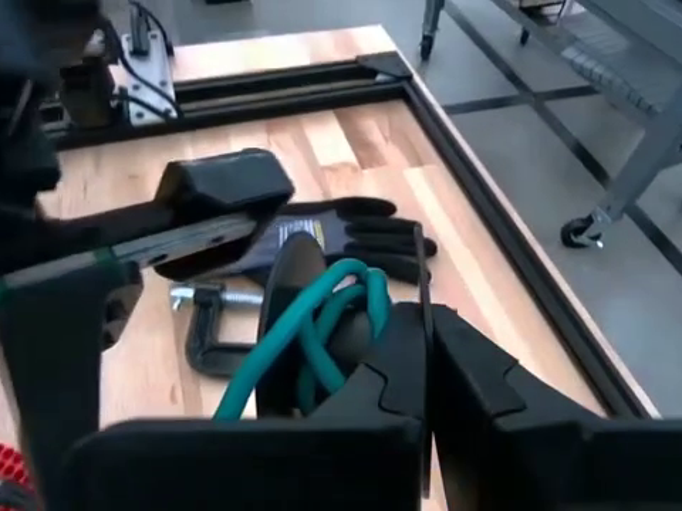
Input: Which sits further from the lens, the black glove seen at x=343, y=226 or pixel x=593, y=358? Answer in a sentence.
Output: In terms of distance to the camera, between pixel x=593, y=358 and the black glove seen at x=343, y=226 the larger belongs to the black glove seen at x=343, y=226.
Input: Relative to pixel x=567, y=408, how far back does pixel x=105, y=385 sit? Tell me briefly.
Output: Pixel x=105, y=385 is farther from the camera than pixel x=567, y=408 by 31.4cm.
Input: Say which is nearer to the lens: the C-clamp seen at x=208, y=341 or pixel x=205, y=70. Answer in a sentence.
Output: Of the C-clamp seen at x=208, y=341 and pixel x=205, y=70, the lower depth value goes to the C-clamp seen at x=208, y=341.
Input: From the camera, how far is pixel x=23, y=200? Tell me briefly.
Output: Pixel x=23, y=200 has a depth from the camera of 11.3cm.
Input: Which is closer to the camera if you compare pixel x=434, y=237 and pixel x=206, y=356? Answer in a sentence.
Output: From the camera's viewpoint, the closer of pixel x=434, y=237 and pixel x=206, y=356 is pixel x=206, y=356.
